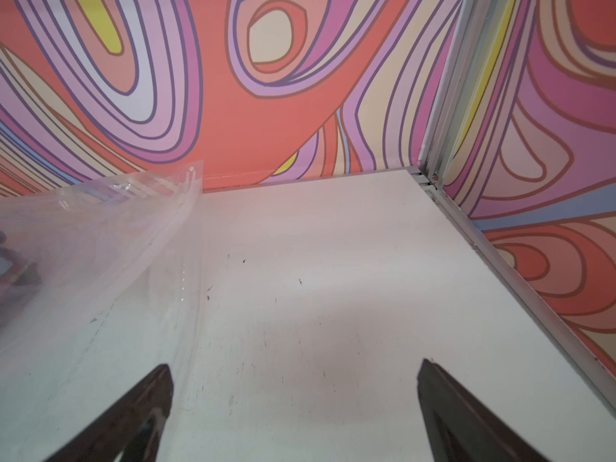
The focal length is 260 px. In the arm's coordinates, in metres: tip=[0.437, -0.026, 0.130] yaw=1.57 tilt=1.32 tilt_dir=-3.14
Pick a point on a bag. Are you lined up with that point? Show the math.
Bag: at (82, 240)
Where the gripper would land if it went straight down: (305, 458)
Error right in the picture ≈ -0.287 m
Error up in the picture ≈ 0.205 m
Picture right, in the arm's axes = (cos(yaw), sin(yaw)) = (cos(1.57), sin(1.57)) = (0.001, 1.000)
Picture up, in the arm's axes = (-sin(yaw), cos(yaw)) = (-1.000, 0.001)
Move = error right × picture right + error up × picture up = -0.287 × (0.001, 1.000) + 0.205 × (-1.000, 0.001) = (-0.205, -0.287) m
Goal = tip + move = (0.437, -0.026) + (-0.205, -0.287) = (0.232, -0.313) m
Length of the move = √((-0.205)² + (-0.287)²) = 0.353 m
Lined up (within 0.02 m)? 0.353 ≥ 0.02, so no
